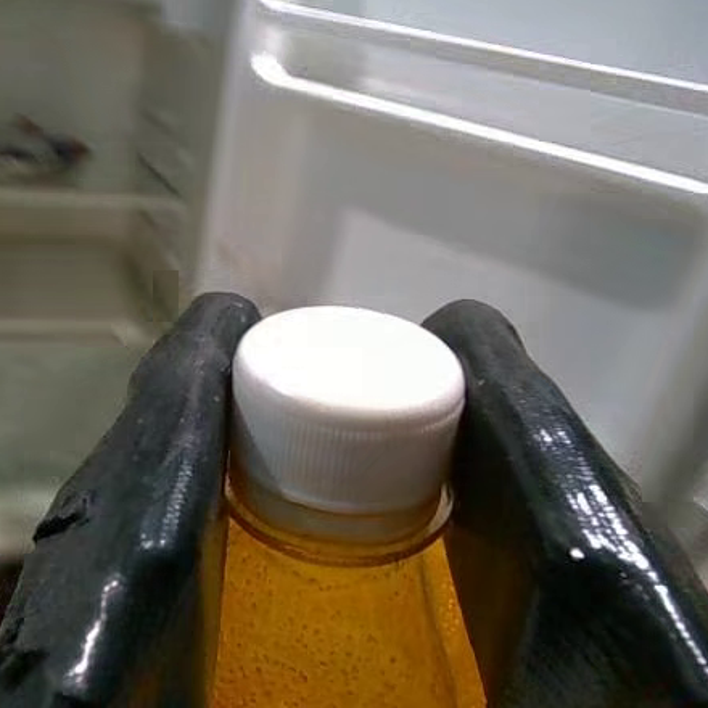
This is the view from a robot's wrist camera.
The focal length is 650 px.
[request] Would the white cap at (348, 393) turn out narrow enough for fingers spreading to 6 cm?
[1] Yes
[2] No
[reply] 1
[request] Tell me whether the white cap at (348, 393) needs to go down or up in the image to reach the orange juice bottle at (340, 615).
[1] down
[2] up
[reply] 1
